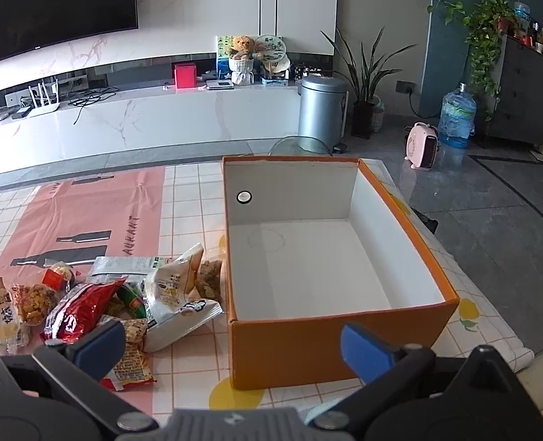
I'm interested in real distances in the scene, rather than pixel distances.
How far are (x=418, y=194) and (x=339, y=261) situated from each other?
50.03 inches

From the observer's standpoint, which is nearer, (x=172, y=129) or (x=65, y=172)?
(x=65, y=172)

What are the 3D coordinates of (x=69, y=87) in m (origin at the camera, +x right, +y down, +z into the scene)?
(-1.207, -0.847, 1.676)

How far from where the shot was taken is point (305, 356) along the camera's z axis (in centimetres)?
28.6

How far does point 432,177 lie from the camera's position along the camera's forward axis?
1.75 metres

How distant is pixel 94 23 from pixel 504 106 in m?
2.95

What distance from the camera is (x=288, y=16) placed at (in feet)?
5.91

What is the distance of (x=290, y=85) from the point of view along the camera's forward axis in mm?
1884

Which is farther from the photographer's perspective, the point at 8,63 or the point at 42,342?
the point at 8,63

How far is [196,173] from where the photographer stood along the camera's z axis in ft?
2.26

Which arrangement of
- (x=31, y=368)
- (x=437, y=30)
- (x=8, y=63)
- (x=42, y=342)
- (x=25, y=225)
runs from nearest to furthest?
1. (x=31, y=368)
2. (x=42, y=342)
3. (x=25, y=225)
4. (x=8, y=63)
5. (x=437, y=30)

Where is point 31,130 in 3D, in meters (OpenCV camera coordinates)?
(-1.351, -0.548, 1.517)

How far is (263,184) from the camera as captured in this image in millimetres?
515

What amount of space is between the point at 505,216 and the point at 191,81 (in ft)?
6.26

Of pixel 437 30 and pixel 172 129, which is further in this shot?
pixel 437 30

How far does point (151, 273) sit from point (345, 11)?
7.132ft

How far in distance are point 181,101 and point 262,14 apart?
2.434 ft

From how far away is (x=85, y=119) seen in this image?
160.1cm

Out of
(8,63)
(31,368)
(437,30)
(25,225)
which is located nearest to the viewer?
(31,368)

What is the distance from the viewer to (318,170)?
0.52 m

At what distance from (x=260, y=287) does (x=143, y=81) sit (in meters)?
1.88

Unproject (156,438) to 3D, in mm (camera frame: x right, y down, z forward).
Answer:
(-19, 37, 46)

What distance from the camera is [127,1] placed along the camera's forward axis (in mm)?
1422
